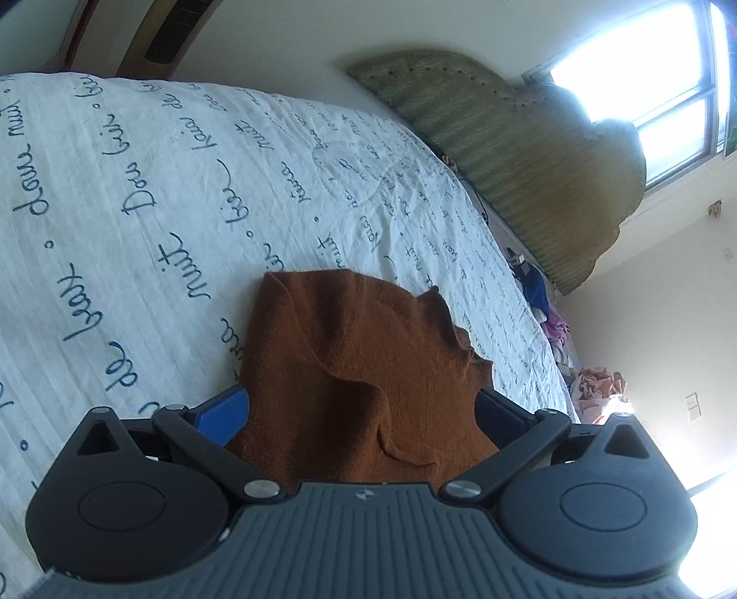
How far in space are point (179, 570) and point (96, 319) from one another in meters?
0.144

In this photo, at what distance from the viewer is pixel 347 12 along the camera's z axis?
24.11 inches

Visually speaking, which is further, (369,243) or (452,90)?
(452,90)

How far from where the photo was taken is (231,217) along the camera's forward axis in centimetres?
22.6

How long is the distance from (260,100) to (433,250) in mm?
294

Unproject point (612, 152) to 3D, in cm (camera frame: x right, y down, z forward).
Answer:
(102.5, -63.6, 102.0)

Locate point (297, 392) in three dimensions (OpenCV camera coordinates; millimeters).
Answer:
(-39, 51, 203)

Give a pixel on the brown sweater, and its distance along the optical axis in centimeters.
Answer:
(350, 360), 24.9 centimeters

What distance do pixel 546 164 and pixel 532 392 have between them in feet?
3.045

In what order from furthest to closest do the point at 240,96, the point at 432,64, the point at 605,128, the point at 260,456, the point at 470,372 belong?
the point at 605,128 → the point at 432,64 → the point at 470,372 → the point at 240,96 → the point at 260,456

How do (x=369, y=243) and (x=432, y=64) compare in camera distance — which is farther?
(x=432, y=64)

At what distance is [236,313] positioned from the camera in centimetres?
20.4

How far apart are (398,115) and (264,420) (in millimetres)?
970

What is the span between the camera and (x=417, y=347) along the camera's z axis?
33.5 cm

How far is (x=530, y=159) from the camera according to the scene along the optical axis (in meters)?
1.067

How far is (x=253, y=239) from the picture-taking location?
9.29 inches

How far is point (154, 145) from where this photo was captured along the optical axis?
0.176 m

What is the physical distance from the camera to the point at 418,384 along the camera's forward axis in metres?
0.309
